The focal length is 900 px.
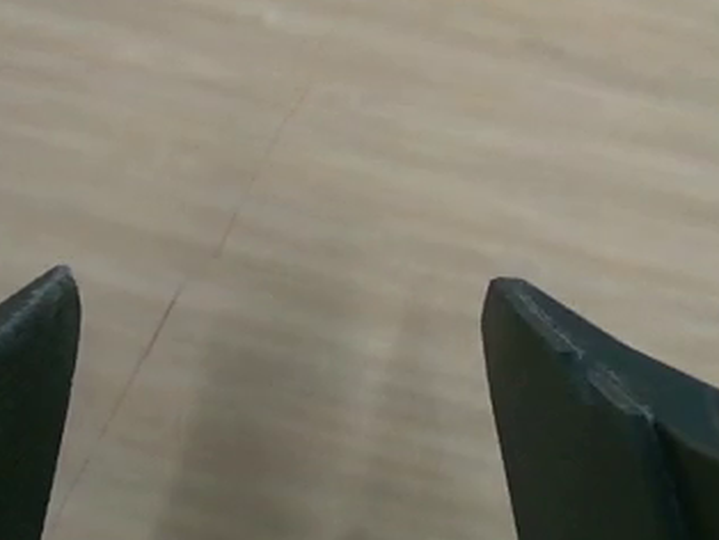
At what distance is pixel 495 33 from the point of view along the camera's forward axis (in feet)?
0.810

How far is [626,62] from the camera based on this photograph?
0.246 m

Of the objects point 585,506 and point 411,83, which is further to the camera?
point 411,83

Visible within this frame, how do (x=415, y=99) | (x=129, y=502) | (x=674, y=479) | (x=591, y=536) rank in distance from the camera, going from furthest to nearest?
1. (x=415, y=99)
2. (x=129, y=502)
3. (x=591, y=536)
4. (x=674, y=479)

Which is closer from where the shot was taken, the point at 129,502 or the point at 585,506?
the point at 585,506

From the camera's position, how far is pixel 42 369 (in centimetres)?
12.5

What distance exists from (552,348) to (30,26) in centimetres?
18.6

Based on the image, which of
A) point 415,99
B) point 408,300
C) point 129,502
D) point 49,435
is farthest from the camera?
point 415,99

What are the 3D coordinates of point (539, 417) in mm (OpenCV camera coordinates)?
(23, 19, 121)

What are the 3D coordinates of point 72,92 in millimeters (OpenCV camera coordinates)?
(-76, -47, 231)

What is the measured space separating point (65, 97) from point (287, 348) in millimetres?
91

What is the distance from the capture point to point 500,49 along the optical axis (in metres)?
0.245

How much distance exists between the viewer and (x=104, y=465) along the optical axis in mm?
197

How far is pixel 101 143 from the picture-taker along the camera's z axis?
22.6 cm

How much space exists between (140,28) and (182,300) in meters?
0.081

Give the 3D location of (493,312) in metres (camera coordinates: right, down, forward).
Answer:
(0.021, 0.007, 0.147)

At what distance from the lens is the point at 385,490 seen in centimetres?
19.9

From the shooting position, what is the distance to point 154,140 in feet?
0.747

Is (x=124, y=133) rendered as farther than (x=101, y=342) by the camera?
Yes

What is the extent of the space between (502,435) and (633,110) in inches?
5.09

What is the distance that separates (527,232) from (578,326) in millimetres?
105

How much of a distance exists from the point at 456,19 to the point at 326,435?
0.121m

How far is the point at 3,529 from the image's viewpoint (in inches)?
4.32
